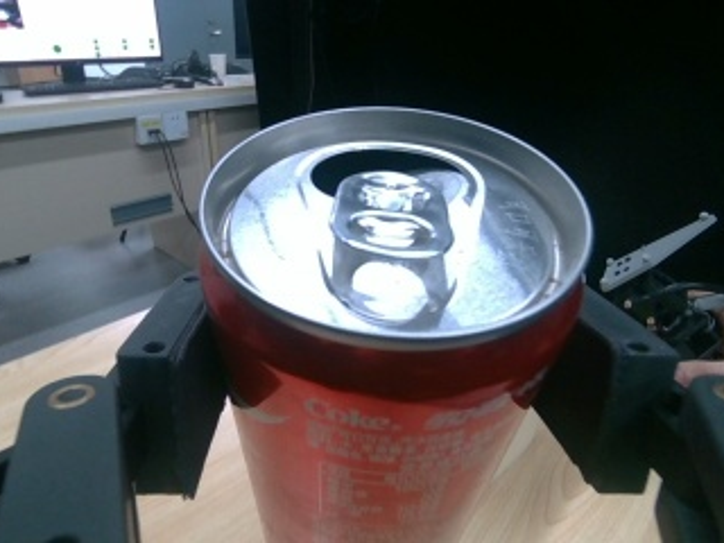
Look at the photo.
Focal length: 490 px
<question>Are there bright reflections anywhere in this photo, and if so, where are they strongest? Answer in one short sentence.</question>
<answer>Yes, the strongest reflections are on the shiny metal lid and pull tab.</answer>
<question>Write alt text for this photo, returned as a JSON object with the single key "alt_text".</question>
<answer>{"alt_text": "A red Coke can held between two black gripper jaws above a light wooden surface in an office-like room."}</answer>
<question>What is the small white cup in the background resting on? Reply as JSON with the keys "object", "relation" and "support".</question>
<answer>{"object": "white cup", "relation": "on", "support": "desk"}</answer>
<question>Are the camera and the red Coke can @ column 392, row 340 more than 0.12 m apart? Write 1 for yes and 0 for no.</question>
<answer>0</answer>
